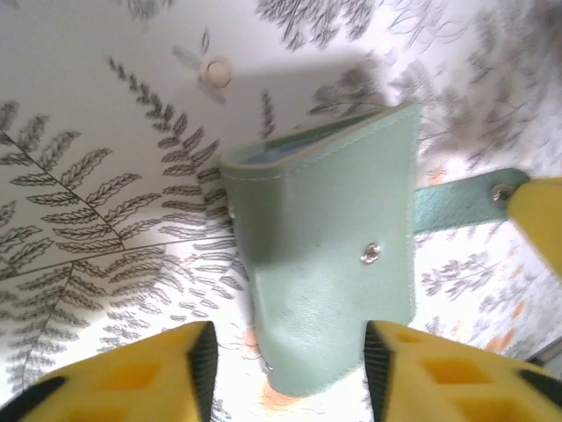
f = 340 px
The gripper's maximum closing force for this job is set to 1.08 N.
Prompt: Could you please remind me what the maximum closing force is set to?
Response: 1.08 N

Prompt: Is the point at (283, 100) further away from the camera than the point at (464, 25)? Answer yes or no.
Response: no

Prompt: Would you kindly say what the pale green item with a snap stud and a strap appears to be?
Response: It appears to be a small wallet or card holder with its strap unfastened.

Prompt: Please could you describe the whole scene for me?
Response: A pale green, wallet-like item with an open snap strap lies on a white surface printed with dark leafy plants and touches of orange. Yellow and black gripper parts show at the bottom and right edges of the view.

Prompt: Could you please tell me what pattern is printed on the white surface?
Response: Fern-like leaves and plant sprigs

Prompt: Depth reading at the white floral tablecloth near (80, 105)?
Response: approximately 8.0 cm

Prompt: Distance, the white floral tablecloth near (80, 105) to the point at (518, 309)?
Response: approximately 40.5 cm

Prompt: Who's closer to the camera, the point at (539, 127) or the point at (302, 41)?
Response: the point at (302, 41)

